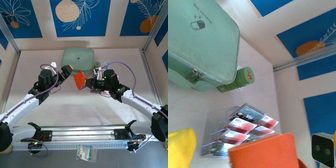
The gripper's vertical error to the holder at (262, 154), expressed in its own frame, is 55 millimeters down.
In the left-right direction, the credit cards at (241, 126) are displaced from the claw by 53 millimeters to the left.
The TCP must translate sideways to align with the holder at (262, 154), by 2 millimeters to the left.
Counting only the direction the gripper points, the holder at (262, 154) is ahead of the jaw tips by 27 millimeters.
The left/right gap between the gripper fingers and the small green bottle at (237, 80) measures 69 millimeters to the left.
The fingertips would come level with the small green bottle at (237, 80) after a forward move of 266 millimeters.
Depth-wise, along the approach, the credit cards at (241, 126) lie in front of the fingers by 192 millimeters.
